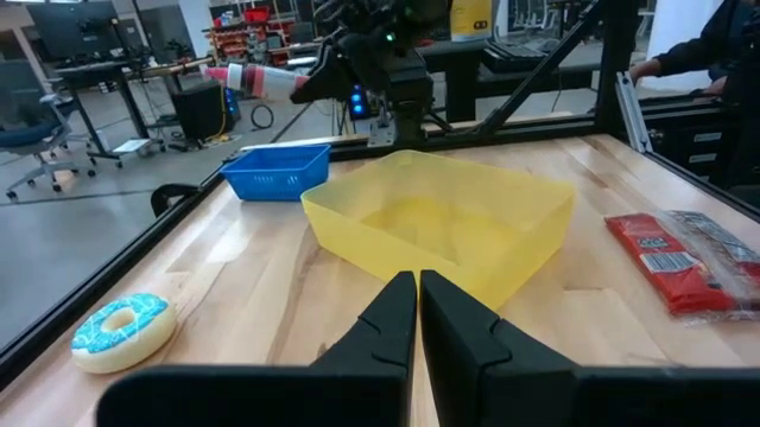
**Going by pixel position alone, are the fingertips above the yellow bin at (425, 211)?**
No.

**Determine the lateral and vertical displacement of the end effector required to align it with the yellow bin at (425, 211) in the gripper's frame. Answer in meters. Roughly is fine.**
It's 0.05 m to the right and 0.12 m down.

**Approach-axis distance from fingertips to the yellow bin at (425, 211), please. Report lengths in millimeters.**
Approx. 393 mm.

